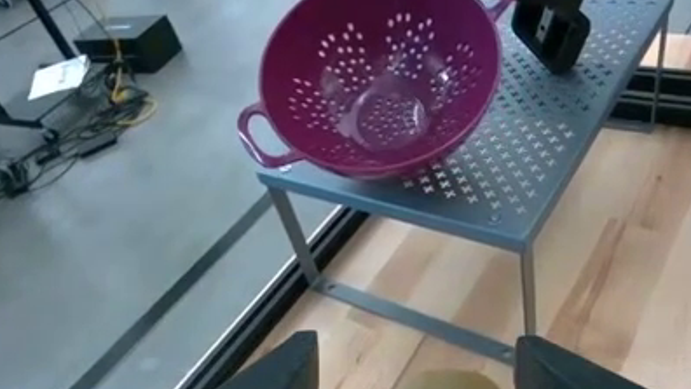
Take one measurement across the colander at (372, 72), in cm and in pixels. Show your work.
Actual span ≈ 15.6 cm
Opposite edges: (259, 80), (499, 64)
Span in the image = √((499 − 259)² + (80 − 64)²) = 241 px
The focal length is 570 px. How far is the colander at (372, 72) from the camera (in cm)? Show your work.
Depth = focal length × actual span / span in the image = 570 × 15.6 / 241 = 36.9 cm
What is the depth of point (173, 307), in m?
1.822
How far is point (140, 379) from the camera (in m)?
1.644
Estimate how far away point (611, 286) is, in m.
0.448
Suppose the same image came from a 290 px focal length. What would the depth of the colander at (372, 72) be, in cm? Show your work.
Depth = focal length × actual span / span in the image = 290 × 15.6 / 241 = 18.8 cm
